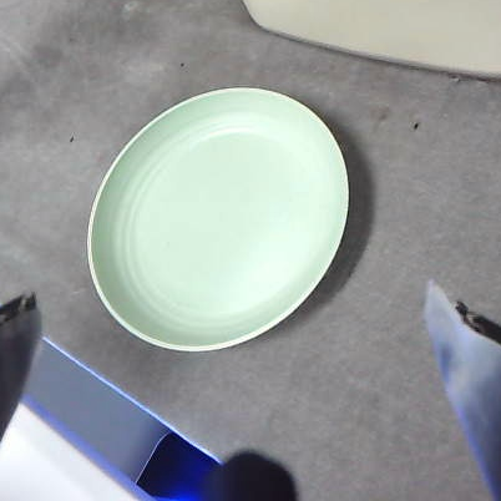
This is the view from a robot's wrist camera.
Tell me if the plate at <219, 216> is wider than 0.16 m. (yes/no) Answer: yes
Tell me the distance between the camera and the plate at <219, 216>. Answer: Somewhere near 0.409 m.
